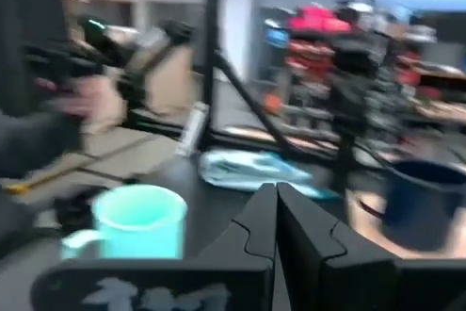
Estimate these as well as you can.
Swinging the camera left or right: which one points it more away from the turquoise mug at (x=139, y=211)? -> right
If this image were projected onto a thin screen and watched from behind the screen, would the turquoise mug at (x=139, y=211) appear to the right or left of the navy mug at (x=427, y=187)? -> right
